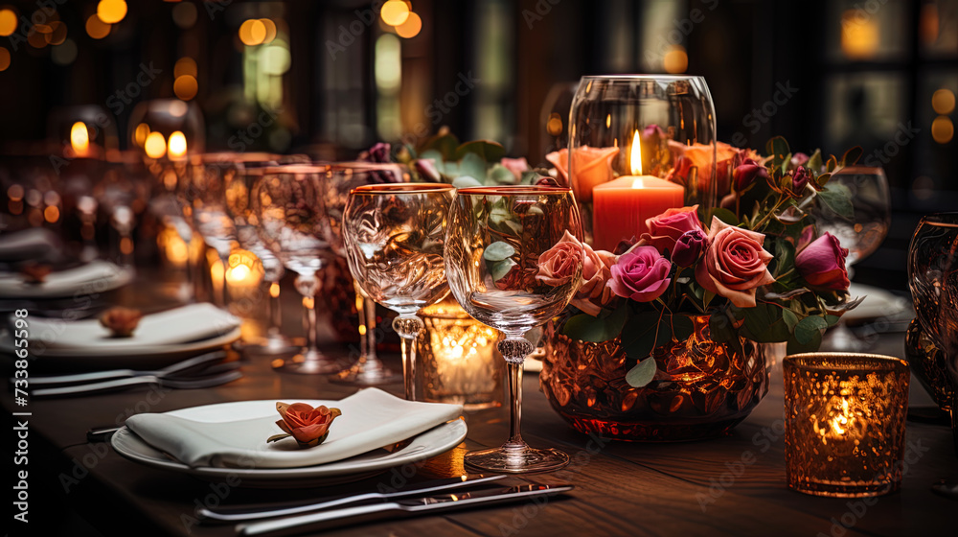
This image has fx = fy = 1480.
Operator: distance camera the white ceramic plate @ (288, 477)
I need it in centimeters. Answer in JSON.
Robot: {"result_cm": 98.8}
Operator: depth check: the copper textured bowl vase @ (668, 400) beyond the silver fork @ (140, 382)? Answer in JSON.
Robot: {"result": false}
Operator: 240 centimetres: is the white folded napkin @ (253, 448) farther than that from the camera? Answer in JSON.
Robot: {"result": false}
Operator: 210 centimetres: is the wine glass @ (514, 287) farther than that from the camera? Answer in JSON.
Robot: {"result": false}
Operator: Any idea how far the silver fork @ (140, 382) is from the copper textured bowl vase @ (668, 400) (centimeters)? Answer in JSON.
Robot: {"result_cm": 51.8}
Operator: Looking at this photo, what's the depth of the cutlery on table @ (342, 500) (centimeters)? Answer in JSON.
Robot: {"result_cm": 95.8}
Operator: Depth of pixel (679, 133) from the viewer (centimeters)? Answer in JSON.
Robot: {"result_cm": 122.3}
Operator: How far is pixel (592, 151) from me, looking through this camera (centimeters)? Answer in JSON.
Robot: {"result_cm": 122.4}
